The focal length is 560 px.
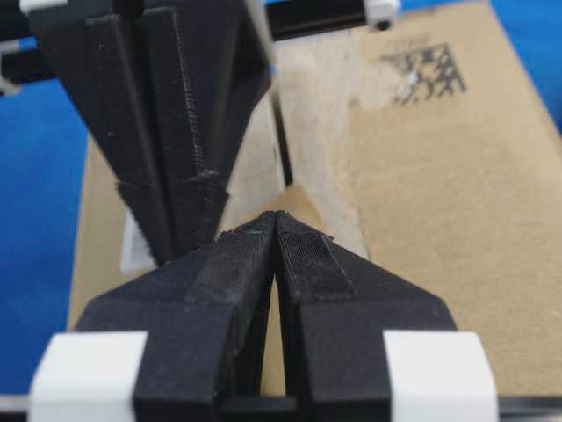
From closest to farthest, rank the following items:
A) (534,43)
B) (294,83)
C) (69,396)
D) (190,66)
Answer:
(69,396), (190,66), (294,83), (534,43)

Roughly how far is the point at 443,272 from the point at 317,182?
59 mm

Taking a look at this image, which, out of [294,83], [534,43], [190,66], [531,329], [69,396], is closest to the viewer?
[69,396]

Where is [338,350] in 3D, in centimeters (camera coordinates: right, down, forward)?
(0.8, 1.7, 6.6)

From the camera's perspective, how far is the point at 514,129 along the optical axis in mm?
208

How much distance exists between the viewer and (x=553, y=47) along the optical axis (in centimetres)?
35.5

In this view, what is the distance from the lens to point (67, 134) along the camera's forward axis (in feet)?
1.446

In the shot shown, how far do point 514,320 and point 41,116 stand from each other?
0.412 meters

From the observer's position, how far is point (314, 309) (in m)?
0.073

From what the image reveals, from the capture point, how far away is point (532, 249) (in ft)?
0.590

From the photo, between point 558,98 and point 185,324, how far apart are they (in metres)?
0.332

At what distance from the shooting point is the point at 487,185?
7.76 inches

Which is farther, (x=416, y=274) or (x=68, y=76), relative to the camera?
(x=416, y=274)

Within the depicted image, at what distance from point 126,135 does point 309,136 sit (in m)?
0.114

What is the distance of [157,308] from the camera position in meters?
0.072

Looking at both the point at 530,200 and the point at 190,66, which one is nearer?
the point at 190,66

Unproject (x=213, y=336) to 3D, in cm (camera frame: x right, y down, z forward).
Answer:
(-0.7, 1.6, 6.8)

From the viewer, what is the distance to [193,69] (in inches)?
4.71

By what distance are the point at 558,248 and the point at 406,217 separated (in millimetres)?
49

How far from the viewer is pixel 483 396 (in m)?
0.061

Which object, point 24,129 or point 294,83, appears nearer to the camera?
point 294,83

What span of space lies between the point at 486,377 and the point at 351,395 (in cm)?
1.6

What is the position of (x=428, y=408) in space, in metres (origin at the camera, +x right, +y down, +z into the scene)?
(0.017, 0.022, 0.061)
